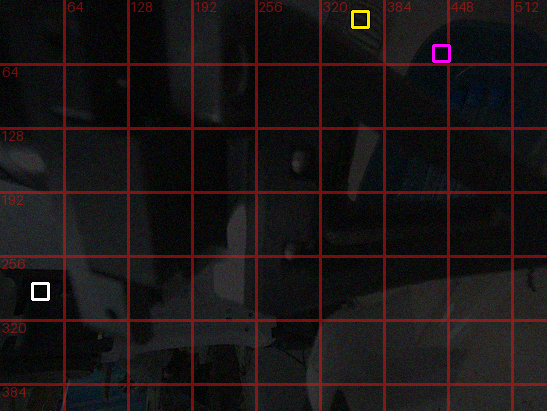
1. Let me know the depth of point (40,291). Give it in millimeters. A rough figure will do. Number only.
321
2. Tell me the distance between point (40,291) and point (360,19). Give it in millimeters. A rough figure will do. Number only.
499
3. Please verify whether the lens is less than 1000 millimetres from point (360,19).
Yes
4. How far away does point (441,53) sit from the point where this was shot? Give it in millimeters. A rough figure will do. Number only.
311
